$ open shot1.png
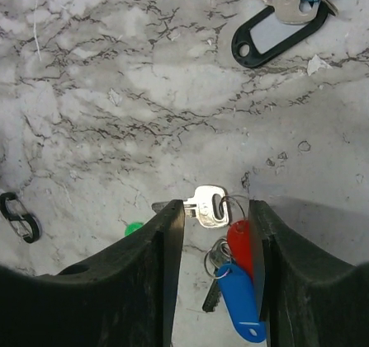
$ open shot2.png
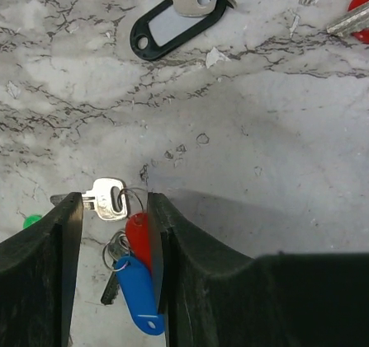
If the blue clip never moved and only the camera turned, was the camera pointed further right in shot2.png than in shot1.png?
Yes
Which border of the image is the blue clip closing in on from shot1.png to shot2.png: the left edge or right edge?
Left edge
